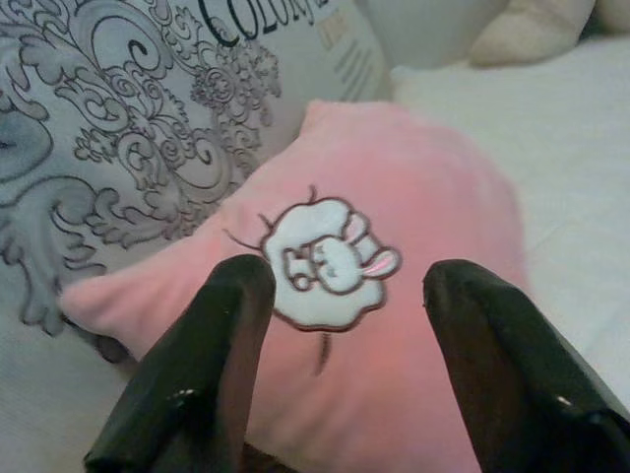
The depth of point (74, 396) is 17.2 cm.
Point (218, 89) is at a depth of 32.9 cm.
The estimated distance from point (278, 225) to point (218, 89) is 16.7 cm.
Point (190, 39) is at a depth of 32.3 cm.
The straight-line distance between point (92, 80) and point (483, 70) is 98.7 cm.
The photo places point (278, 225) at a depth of 22.5 cm.
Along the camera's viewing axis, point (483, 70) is 99.2 cm out.
